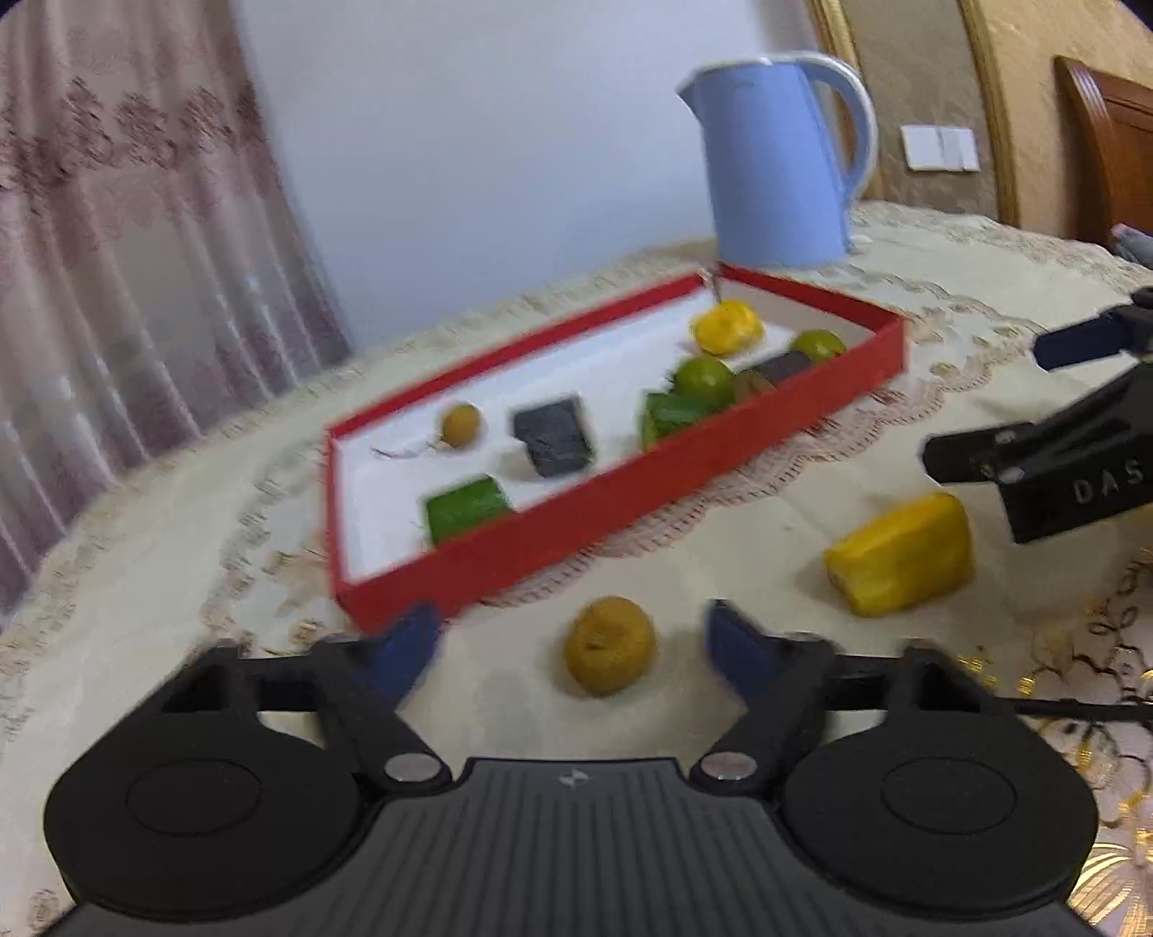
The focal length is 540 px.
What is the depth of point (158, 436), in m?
0.79
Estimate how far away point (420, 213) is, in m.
1.13
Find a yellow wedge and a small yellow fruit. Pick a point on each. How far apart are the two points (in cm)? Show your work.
Yellow wedge: at (900, 553), depth ≈ 14.2 cm
Small yellow fruit: at (610, 643), depth ≈ 14.9 cm
Difference in the image plane ≈ 9.3 cm
Depth difference = 14.9 − 14.2 = 0.7 cm
Distance = √(difference in the image plane² + depth difference²) = √(9.3² + 0.7²) = 9.3 cm
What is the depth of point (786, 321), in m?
0.34
